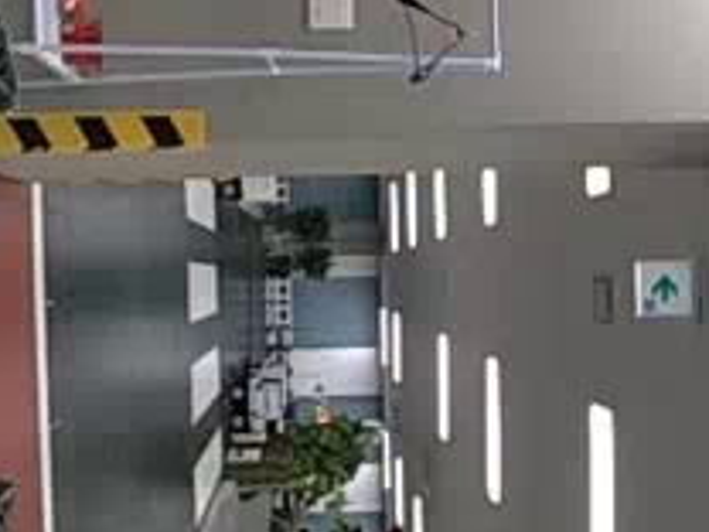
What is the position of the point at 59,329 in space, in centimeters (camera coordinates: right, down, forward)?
(-133.6, 28.6, 325.1)

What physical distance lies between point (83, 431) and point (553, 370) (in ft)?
9.971

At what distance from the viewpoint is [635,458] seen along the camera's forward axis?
375.1 cm

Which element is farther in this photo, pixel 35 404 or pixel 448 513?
pixel 448 513

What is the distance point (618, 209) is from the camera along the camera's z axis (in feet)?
12.820

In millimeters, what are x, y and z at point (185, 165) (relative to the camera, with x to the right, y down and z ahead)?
(-562, -332, 2433)

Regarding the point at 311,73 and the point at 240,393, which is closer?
the point at 311,73

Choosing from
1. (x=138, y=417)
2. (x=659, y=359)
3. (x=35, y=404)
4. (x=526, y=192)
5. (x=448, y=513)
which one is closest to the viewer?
(x=35, y=404)

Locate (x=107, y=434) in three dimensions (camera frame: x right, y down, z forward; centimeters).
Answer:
(-136.4, 93.2, 395.6)

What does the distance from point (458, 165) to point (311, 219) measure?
877.0 centimetres

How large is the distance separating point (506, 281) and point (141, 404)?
3075 millimetres

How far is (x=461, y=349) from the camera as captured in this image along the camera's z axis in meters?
7.834

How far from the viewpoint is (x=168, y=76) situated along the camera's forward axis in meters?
1.928

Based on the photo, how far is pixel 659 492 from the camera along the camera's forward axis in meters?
3.481

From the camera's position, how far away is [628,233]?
12.423 feet

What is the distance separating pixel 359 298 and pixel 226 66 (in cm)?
946.5

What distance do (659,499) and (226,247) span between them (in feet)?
22.096

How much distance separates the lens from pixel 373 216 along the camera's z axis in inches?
450.33

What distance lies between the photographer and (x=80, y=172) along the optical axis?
2.499 m

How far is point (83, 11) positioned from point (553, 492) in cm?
430.9

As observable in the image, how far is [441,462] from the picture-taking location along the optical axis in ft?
29.218

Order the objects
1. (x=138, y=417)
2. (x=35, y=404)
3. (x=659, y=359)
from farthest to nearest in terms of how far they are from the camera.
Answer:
1. (x=138, y=417)
2. (x=659, y=359)
3. (x=35, y=404)

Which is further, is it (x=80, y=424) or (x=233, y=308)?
(x=233, y=308)
